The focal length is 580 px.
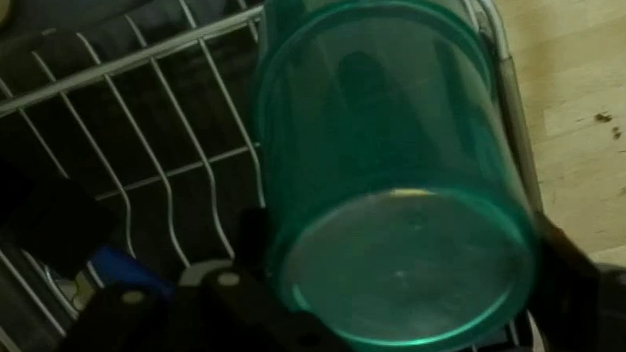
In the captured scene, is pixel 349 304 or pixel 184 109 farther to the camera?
pixel 184 109

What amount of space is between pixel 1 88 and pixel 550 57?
1.121 ft

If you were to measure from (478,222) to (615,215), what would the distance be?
0.364 metres

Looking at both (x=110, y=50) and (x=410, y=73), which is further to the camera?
(x=110, y=50)

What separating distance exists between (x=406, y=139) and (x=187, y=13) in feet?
0.723

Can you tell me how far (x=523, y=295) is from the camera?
0.482 feet

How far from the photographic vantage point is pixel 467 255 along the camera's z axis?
14.1 cm

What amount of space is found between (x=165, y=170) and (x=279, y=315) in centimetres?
28.8

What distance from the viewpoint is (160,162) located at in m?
0.370

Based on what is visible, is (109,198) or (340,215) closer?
(340,215)

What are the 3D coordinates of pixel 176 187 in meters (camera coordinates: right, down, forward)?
(-0.090, 0.008, 0.376)

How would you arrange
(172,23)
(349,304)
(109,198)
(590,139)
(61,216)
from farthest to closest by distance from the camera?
1. (590,139)
2. (109,198)
3. (172,23)
4. (61,216)
5. (349,304)

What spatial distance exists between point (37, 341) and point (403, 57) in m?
0.334

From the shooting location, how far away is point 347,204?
13.1 cm

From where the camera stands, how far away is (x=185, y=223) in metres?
0.385

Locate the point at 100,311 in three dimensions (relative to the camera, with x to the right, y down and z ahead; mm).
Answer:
(-40, 25, 106)

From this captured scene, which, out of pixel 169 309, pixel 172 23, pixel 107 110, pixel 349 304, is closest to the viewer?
pixel 169 309

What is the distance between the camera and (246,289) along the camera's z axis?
0.116 m

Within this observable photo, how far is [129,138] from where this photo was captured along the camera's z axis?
0.362m

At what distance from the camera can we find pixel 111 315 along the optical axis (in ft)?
0.342

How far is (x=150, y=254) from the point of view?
0.390 meters

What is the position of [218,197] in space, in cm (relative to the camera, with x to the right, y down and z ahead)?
(-6.2, 1.4, 37.7)
